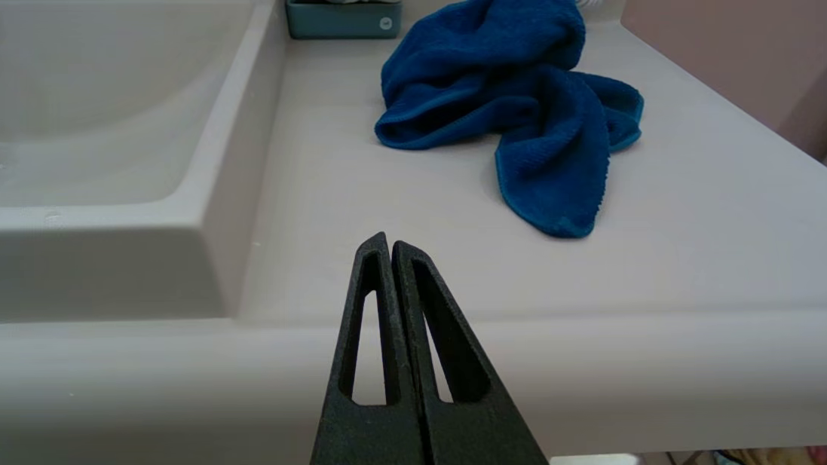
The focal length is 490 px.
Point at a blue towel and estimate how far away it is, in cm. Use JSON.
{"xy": [515, 98], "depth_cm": 33.4}
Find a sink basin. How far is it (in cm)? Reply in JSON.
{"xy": [71, 105], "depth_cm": 45.4}
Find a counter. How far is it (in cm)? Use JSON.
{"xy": [402, 189], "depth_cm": 31.1}
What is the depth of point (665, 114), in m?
0.383
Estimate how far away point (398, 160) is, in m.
0.335
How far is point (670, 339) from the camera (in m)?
0.217
